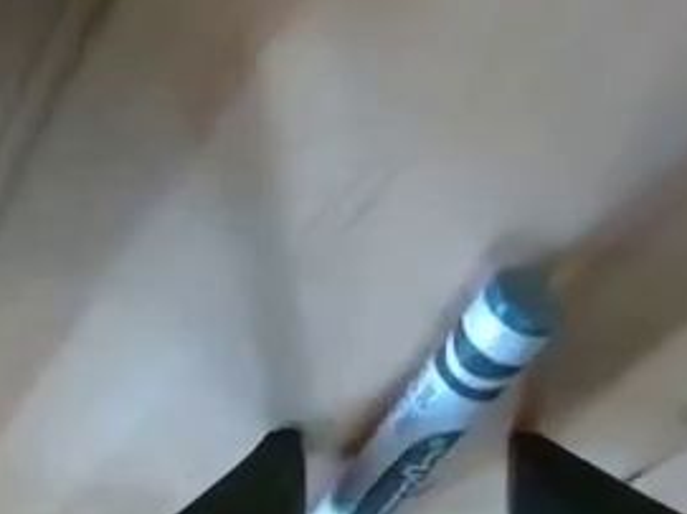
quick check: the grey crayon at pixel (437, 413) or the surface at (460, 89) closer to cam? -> It's the surface at (460, 89).
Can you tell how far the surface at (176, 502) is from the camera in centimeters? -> The depth is 11.2 centimeters.
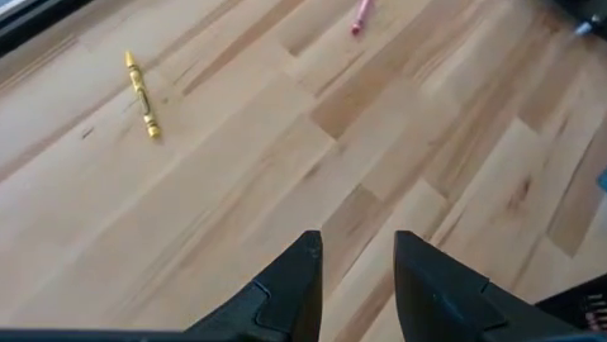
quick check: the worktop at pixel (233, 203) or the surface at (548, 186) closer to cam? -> It's the worktop at pixel (233, 203).
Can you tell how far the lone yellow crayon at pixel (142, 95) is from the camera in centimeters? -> The depth is 39.0 centimeters.
